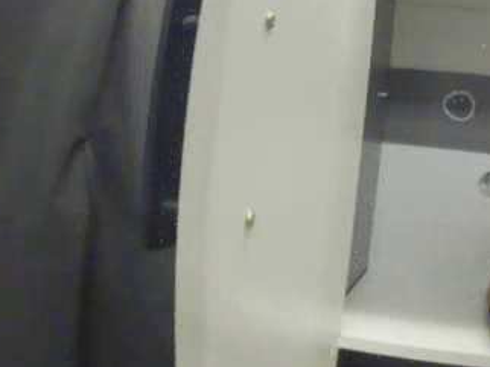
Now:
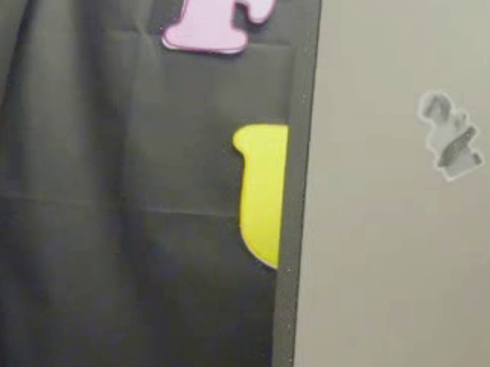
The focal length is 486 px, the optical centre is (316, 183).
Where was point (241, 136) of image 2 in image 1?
hidden
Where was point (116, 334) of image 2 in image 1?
hidden
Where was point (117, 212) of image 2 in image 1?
hidden
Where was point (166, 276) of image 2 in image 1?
hidden
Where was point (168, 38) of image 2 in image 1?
out of view
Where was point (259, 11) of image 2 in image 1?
out of view
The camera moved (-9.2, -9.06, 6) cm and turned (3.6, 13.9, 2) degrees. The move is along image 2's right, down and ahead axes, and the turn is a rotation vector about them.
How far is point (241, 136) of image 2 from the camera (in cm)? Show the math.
In image 1: hidden, so can't triangulate
Depth by eye ≈ 95.8 cm
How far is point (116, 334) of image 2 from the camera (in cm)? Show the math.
In image 1: hidden, so can't triangulate
Depth by eye ≈ 89.3 cm
